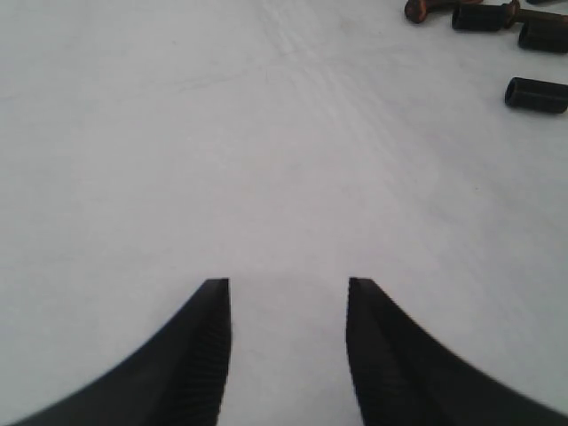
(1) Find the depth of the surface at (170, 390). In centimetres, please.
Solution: 6.8
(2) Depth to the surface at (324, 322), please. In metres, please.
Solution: 0.195
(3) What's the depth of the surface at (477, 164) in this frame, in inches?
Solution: 9.9
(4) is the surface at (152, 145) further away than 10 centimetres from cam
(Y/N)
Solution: Y
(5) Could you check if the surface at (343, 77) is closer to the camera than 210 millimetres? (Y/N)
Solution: N
